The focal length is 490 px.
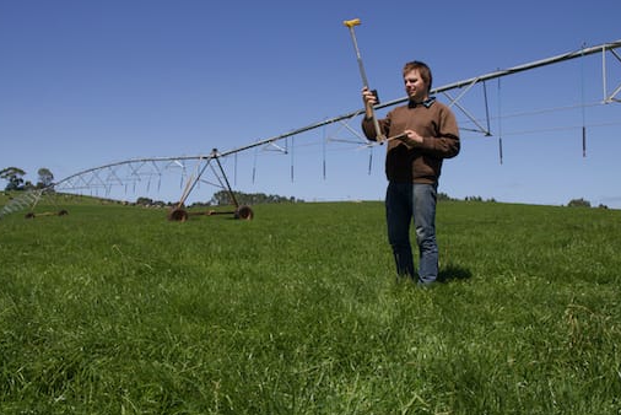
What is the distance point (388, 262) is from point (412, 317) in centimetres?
319

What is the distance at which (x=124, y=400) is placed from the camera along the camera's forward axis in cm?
240

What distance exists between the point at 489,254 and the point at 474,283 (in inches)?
94.4

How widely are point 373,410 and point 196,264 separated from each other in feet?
15.0

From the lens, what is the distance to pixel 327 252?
7.89 meters

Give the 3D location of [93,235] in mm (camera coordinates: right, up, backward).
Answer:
(-5023, -638, -11343)

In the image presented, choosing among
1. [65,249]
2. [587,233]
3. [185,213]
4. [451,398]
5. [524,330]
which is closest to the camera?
[451,398]

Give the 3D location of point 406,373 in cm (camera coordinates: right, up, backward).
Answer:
(51, -87, -257)

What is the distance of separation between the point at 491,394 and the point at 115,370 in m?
1.99

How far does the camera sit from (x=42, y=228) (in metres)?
14.9

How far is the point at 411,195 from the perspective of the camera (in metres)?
5.24

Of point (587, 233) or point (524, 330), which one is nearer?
point (524, 330)

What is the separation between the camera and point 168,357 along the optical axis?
2.89 metres

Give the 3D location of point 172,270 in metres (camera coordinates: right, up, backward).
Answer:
(-1.67, -0.76, -5.93)

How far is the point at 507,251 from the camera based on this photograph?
7797 millimetres

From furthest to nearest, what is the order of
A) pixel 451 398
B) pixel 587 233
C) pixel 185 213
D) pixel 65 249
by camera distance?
pixel 185 213, pixel 587 233, pixel 65 249, pixel 451 398

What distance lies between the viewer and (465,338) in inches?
127

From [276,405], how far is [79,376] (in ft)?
3.94

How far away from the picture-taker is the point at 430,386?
96.1 inches

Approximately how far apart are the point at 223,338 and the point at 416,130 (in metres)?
3.08

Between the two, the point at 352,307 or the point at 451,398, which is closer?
the point at 451,398

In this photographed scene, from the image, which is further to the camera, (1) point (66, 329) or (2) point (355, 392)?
(1) point (66, 329)

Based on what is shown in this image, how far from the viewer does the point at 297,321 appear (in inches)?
137
